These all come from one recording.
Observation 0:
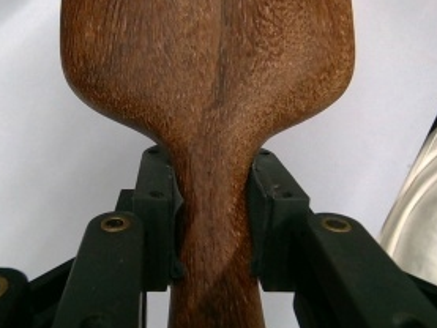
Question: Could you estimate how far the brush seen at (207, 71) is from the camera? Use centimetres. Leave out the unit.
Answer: 9.6

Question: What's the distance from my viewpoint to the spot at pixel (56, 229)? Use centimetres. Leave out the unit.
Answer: 17.6

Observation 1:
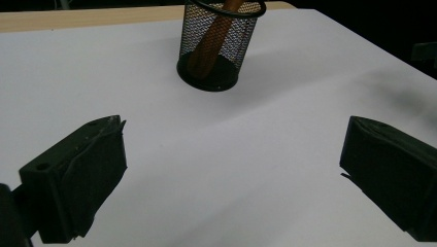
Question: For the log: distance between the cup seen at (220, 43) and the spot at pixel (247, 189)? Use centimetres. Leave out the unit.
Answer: 14.7

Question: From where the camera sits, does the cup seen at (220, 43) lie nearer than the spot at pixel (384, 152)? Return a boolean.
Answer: false

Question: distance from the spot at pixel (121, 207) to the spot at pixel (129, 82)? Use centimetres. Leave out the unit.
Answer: 14.4

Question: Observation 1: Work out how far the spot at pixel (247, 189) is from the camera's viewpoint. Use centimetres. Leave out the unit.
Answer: 19.9

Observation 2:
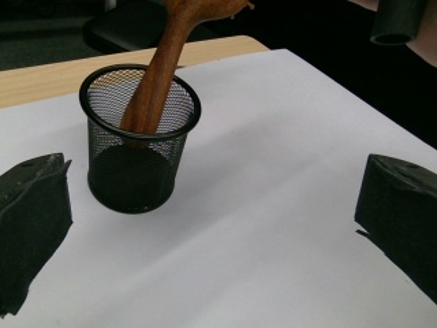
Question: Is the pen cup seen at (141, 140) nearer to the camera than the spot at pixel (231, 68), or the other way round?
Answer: pen cup seen at (141, 140)

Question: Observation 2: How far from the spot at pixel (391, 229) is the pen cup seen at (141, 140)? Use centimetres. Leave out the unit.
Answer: 14.9

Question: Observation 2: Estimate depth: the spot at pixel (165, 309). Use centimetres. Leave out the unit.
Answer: 21.6

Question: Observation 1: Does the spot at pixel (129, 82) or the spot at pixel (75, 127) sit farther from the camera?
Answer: spot at pixel (129, 82)

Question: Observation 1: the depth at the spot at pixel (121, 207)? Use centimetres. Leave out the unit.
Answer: 16.6

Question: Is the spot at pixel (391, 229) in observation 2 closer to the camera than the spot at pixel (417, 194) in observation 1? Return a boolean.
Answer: false

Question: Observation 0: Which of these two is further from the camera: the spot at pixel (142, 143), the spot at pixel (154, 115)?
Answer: spot at pixel (142, 143)

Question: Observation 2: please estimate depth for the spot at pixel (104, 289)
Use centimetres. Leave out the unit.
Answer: 21.2

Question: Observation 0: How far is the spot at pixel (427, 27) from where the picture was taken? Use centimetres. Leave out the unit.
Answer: 28.4

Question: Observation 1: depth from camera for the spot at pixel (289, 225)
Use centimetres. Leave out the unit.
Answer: 18.5

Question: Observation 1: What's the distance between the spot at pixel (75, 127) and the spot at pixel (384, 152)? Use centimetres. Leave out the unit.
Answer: 22.4

